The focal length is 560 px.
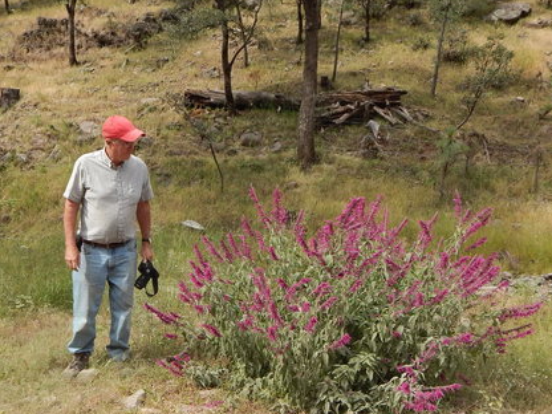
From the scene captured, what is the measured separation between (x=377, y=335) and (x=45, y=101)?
19548 millimetres

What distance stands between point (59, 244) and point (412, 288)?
6.56 m

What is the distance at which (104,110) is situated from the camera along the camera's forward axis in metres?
19.5

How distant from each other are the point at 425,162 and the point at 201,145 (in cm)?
645

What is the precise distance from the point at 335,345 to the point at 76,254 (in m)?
2.20

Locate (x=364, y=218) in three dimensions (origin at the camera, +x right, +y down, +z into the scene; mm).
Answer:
(775, 105, 4941)

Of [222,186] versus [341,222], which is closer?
[341,222]

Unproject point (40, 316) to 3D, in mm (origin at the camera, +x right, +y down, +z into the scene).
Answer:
(-2516, 1173, 5898)

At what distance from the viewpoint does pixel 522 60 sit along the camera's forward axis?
2555cm

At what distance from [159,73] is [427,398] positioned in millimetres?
22945

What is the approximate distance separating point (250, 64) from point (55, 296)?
20.6 m

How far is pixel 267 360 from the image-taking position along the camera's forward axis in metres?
4.20

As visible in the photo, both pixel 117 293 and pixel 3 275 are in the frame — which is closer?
pixel 117 293

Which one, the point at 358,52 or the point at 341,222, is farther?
the point at 358,52

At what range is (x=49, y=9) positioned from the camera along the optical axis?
118 feet

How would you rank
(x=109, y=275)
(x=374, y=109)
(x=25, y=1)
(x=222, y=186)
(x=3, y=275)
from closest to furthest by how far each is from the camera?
1. (x=109, y=275)
2. (x=3, y=275)
3. (x=222, y=186)
4. (x=374, y=109)
5. (x=25, y=1)

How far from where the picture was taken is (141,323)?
554cm

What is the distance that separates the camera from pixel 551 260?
9435 mm

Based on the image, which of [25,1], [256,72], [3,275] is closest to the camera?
[3,275]

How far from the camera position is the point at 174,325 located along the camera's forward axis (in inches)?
187

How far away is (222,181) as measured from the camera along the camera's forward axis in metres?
13.2

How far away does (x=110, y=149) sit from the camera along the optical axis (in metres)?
4.37

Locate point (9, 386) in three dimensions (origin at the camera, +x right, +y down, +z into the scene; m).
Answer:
(-2.07, 1.40, 4.26)
